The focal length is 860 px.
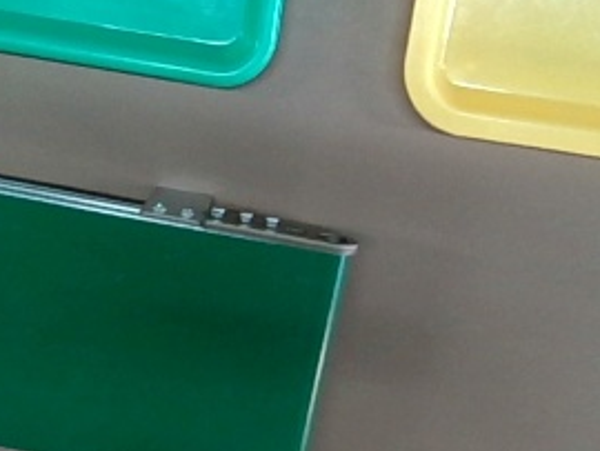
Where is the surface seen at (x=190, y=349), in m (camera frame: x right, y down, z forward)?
(-0.061, 0.068, 0.467)

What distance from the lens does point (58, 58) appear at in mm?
476

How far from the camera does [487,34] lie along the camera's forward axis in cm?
49.0

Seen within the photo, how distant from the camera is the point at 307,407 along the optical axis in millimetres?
478

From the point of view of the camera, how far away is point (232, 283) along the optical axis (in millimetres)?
457

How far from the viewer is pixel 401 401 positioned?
21.55 inches

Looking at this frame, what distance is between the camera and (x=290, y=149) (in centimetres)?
51.0

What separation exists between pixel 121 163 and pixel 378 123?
155 mm

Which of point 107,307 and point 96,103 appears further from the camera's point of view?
point 96,103

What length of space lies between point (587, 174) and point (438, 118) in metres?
0.10

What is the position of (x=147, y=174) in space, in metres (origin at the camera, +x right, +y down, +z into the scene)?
(-0.092, -0.030, 0.515)

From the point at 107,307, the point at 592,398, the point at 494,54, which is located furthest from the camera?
the point at 592,398

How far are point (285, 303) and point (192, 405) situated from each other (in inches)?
3.16

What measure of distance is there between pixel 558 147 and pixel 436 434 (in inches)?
7.80

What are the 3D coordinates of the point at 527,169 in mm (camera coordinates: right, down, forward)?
(132, -32, 509)

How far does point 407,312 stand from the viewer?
0.53m

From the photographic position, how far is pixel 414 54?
0.47m

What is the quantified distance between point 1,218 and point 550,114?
0.30m

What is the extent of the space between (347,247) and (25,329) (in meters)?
0.18

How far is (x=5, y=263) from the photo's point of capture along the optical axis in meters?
0.46

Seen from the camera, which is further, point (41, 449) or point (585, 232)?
point (585, 232)

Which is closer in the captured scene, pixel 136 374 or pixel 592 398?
pixel 136 374

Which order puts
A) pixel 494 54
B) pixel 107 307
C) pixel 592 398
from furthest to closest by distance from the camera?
1. pixel 592 398
2. pixel 494 54
3. pixel 107 307
